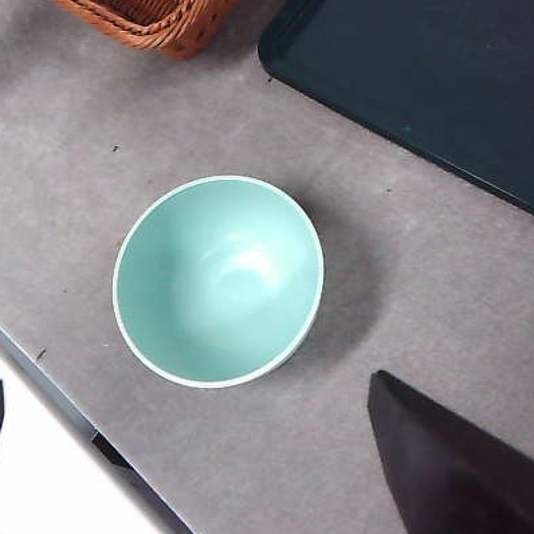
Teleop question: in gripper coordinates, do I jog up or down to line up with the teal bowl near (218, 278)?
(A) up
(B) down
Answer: B
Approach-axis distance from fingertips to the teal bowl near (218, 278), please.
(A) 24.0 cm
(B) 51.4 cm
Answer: A
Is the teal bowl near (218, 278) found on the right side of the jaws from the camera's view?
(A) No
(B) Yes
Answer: B
